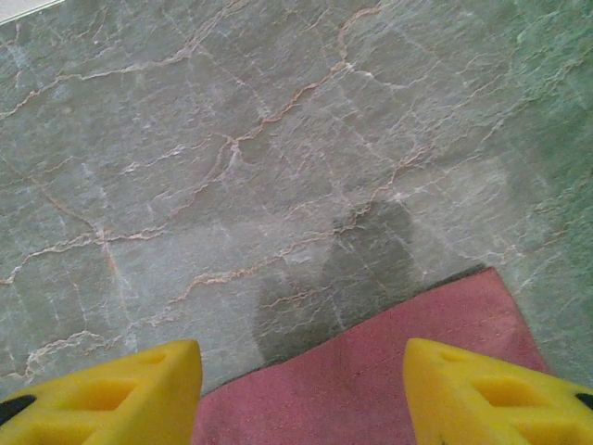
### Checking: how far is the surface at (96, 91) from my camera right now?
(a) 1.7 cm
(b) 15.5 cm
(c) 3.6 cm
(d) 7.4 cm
b

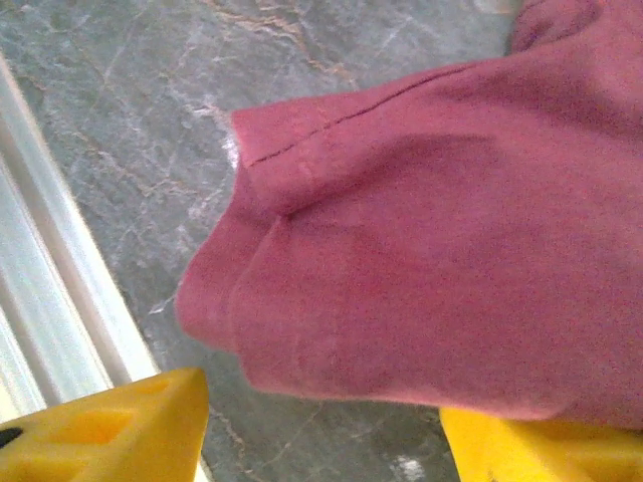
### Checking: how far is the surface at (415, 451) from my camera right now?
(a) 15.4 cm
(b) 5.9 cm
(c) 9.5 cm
c

